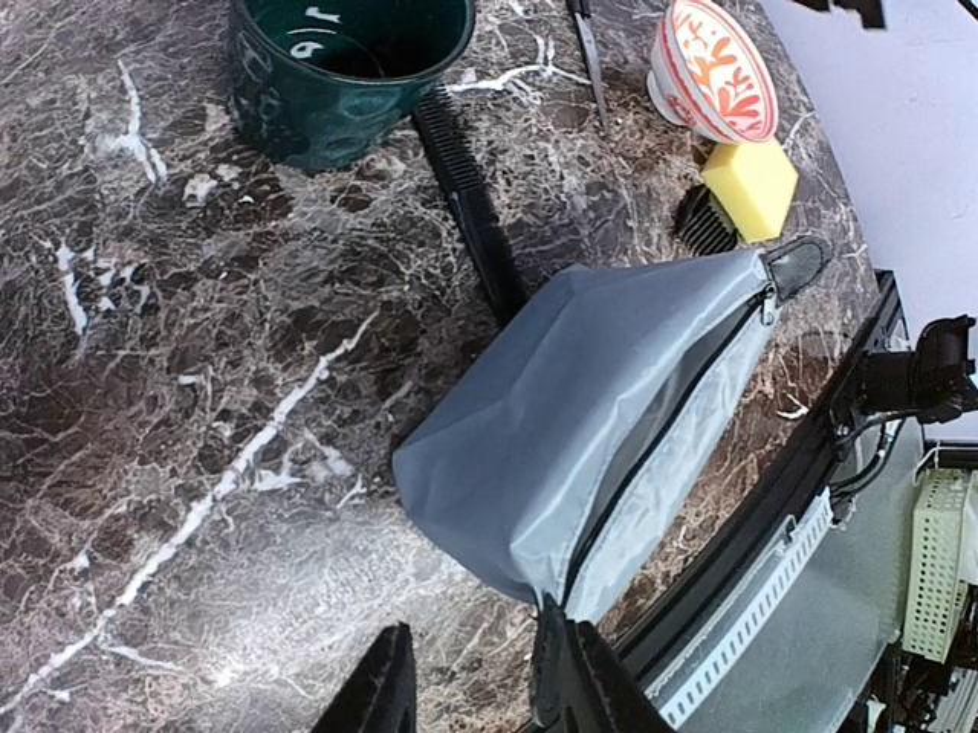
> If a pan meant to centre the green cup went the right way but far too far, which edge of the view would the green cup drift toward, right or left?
Right.
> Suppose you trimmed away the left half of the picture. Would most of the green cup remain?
No.
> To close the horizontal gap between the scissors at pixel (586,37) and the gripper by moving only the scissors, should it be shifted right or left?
Left.
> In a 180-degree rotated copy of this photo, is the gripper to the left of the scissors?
No.
